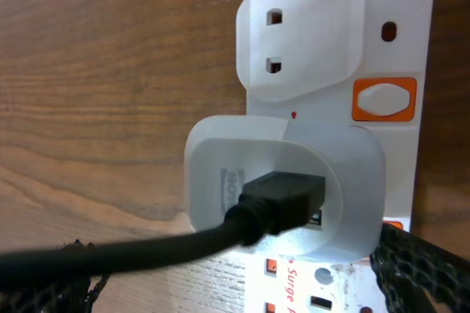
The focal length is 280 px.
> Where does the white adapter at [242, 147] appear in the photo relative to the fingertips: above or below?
above
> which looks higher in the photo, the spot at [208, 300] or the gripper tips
the gripper tips
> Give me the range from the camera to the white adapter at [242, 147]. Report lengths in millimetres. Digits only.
90
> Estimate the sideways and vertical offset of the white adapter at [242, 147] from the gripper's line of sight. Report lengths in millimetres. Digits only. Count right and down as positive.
[7, -36]
